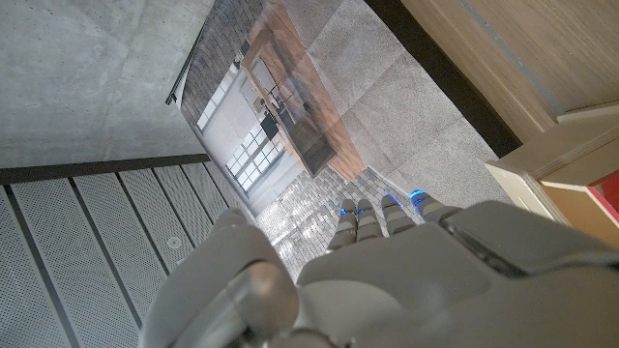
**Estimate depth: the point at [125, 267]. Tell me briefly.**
Roughly 112.5 centimeters.

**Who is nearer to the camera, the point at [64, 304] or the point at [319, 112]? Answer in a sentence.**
Pretty sure it's the point at [319, 112].

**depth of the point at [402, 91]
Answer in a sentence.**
It's about 58.4 centimeters away.

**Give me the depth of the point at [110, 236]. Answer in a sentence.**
I'd say 115.0 centimeters.

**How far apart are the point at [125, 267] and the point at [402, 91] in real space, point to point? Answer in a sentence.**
It comes to 148.1 centimeters.

